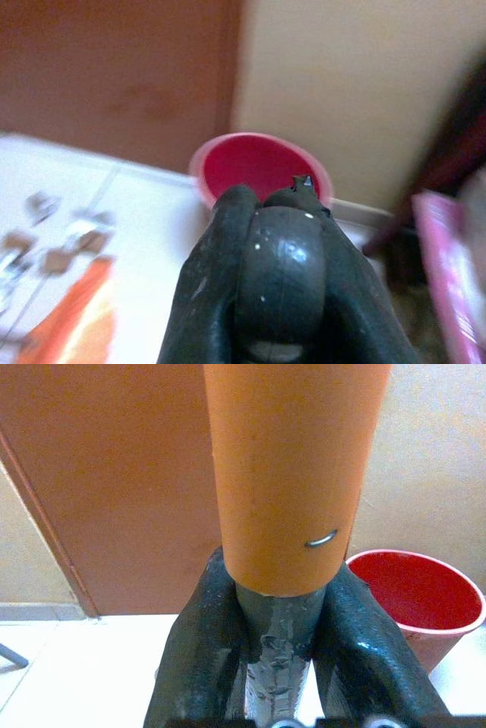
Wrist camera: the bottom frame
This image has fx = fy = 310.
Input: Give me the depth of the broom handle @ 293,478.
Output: About 0.055 metres.
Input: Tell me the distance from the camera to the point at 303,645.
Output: The depth is 0.073 metres.
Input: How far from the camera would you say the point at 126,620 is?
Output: The point at 126,620 sits about 1.002 metres away.
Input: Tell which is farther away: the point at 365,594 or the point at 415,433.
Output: The point at 415,433, I'd say.
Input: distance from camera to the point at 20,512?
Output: The depth is 0.822 metres.
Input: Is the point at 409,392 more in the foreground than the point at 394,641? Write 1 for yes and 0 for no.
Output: 0
